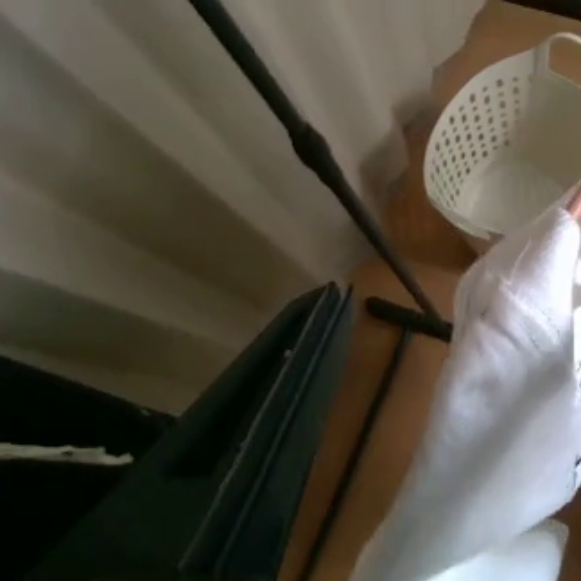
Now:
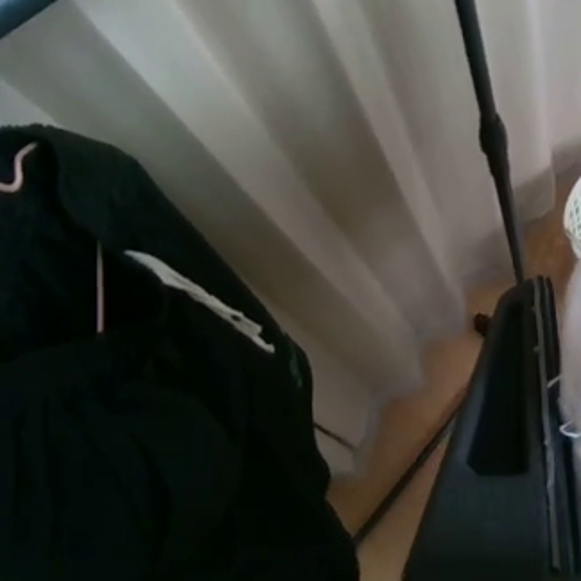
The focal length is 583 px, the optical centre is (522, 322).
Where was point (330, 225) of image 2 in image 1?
[164, 273]
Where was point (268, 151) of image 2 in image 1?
[48, 225]
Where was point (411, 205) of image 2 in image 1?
[253, 218]
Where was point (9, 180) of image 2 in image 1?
out of view
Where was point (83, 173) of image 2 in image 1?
out of view
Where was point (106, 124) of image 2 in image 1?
out of view
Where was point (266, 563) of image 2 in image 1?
out of view
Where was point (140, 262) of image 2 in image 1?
out of view
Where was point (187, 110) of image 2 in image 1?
out of view
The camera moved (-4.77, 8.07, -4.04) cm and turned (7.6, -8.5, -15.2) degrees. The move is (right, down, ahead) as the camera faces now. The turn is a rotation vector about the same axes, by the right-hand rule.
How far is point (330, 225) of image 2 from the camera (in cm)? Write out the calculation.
In image 1: (164, 273)
Lens distortion: small
Without the rotation = (164, 273) rotated by (-7.6, 8.5, 15.2) degrees = (289, 277)
Shift in y = 277 - 225 = 52 px
Pixels from centre = 277 - 322 = -45 px
Depth = (focal length × move down - pixels from centre × move ahead) / shift = (583 × 8.07 - (-45) × (-4.04)) / 52 = (4704.81 - 181.8) / 52 = 4523.01 / 52 = 87.0 cm
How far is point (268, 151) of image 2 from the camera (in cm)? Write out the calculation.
In image 1: (48, 225)
Lens distortion: small
Without the rotation = (48, 225) rotated by (-7.6, 8.5, 15.2) degrees = (211, 212)
Shift in y = 212 - 151 = 61 px
Pixels from centre = 212 - 322 = -110 px
Depth = (focal length × move down - pixels from centre × move ahead) / shift = (583 × 8.07 - (-110) × (-4.04)) / 61 = (4704.81 - 444.4) / 61 = 4260.41 / 61 = 69.8 cm
